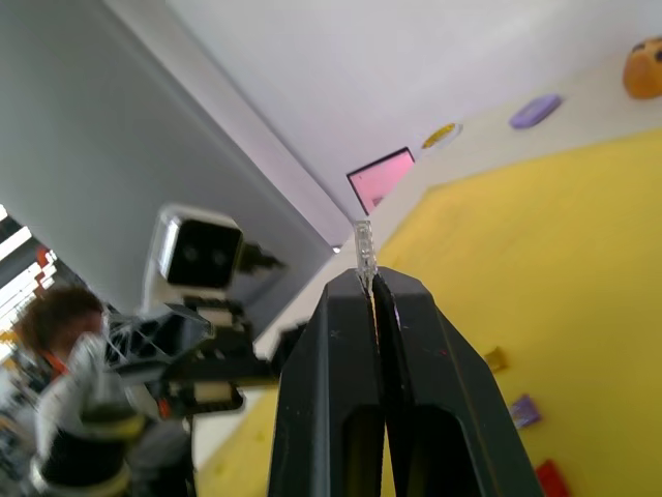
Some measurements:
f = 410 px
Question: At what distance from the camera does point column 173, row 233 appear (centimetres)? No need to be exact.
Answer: 23 cm

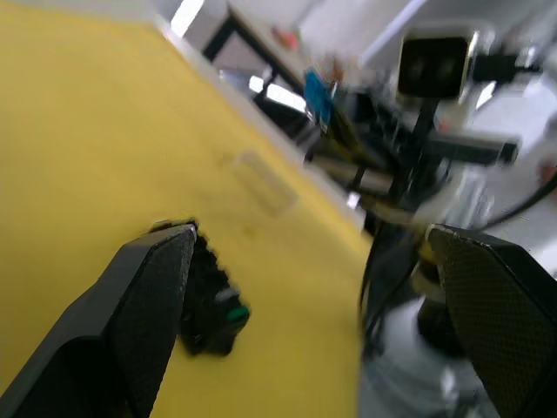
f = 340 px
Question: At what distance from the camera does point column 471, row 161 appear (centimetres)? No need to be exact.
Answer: 21 cm

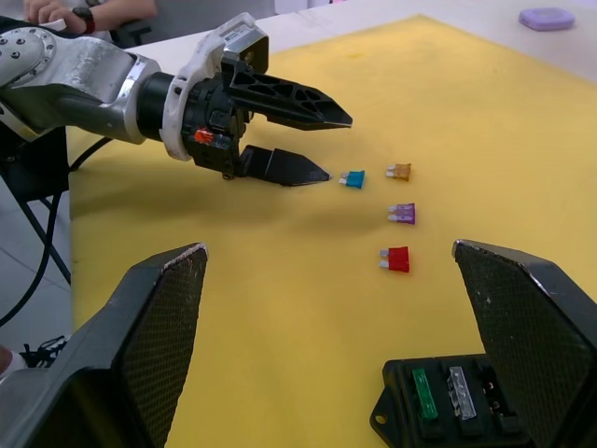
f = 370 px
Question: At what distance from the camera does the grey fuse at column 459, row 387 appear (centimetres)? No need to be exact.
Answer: 16 cm

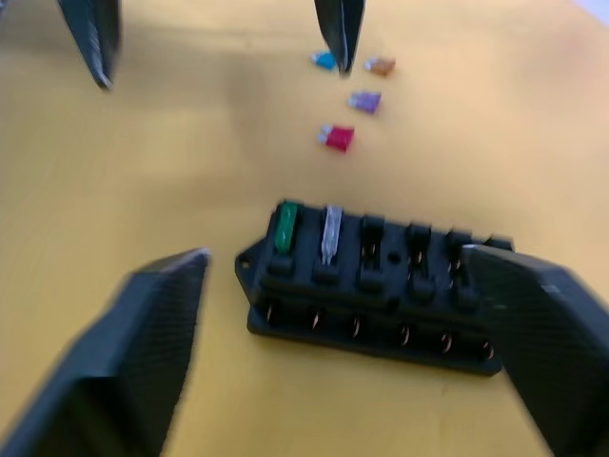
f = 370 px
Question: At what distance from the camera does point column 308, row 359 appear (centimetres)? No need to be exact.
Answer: 14 cm

